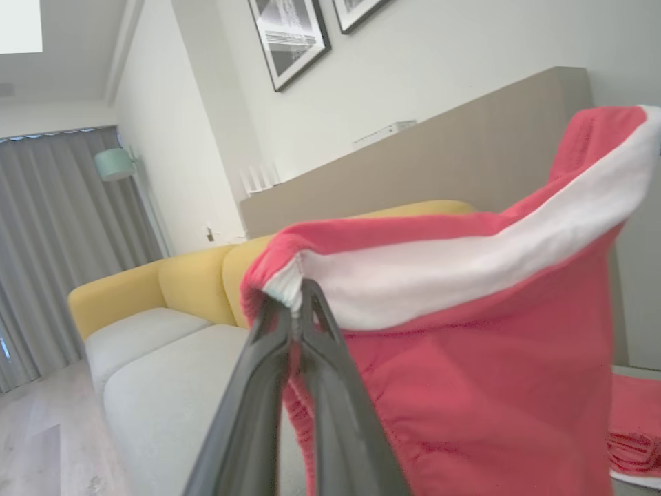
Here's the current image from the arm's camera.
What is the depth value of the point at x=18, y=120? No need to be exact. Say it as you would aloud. two hundred fifty-two centimetres
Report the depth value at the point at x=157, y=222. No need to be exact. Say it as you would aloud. three hundred six centimetres
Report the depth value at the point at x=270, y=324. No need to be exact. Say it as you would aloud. nine centimetres
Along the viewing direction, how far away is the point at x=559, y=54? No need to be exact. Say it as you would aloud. ninety-four centimetres
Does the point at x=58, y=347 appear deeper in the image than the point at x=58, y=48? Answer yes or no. yes
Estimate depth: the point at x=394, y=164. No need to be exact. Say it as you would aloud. one hundred eight centimetres
